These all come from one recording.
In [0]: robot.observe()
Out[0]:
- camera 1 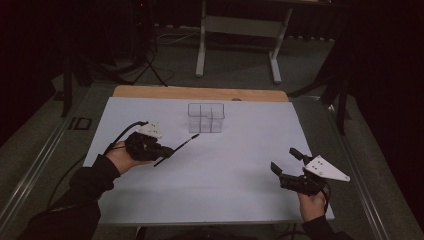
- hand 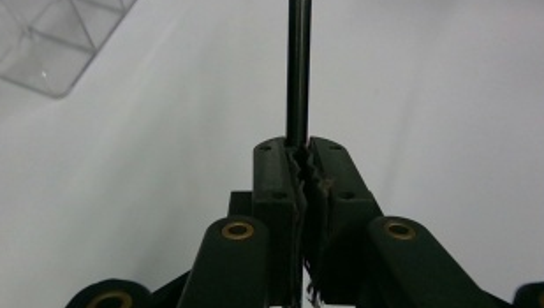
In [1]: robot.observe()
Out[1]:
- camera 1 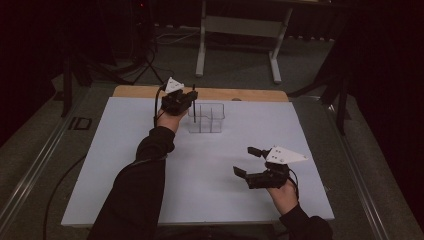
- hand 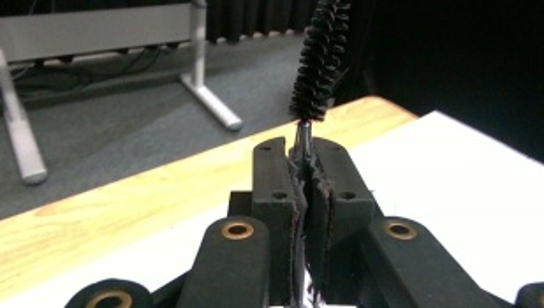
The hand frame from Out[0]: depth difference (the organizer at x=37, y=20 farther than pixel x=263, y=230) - 14 centimetres
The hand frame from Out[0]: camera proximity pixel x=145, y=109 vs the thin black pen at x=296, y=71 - The thin black pen at x=296, y=71
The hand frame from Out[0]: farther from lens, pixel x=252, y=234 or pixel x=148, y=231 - Pixel x=148, y=231
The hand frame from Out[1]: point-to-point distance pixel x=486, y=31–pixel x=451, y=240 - 96 centimetres
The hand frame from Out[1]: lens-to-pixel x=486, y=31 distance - 107 centimetres
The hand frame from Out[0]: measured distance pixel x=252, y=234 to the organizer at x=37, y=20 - 21 centimetres
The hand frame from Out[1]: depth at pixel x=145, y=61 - 200 centimetres
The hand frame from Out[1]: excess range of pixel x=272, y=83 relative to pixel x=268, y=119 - 29 centimetres
